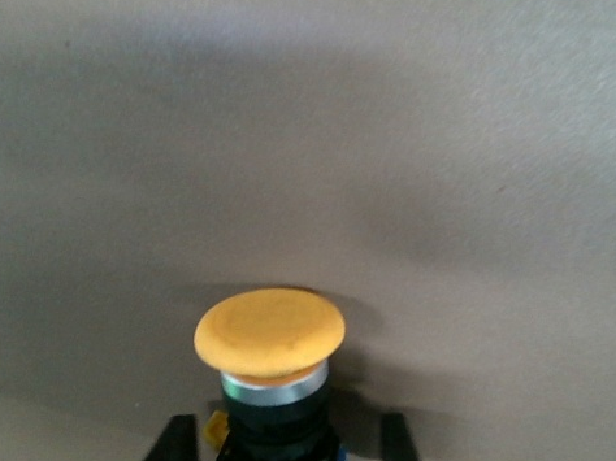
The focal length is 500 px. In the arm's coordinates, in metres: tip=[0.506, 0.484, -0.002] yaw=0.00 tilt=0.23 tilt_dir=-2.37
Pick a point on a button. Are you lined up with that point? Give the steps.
Button: at (273, 438)
Going straight down, the gripper lands at: (288, 435)
Error right in the image ~ 0.004 m
Error up in the image ~ 0.021 m
Image right, in the arm's axes = (cos(yaw), sin(yaw)) = (cos(0.00), sin(0.00)) = (1.000, 0.000)
Image up, in the arm's axes = (-sin(yaw), cos(yaw)) = (0.000, 1.000)
Move = error right * image right + error up * image up = 0.004 * (1.000, 0.000) + 0.021 * (0.000, 1.000) = (0.004, 0.021) m
Target = tip + move = (0.506, 0.484) + (0.004, 0.021) = (0.510, 0.505) m
Length of the move = sqrt(0.004**2 + 0.021**2) = 0.021 m
Lined up (within 0.02 m)? 0.021 >= 0.02, so no
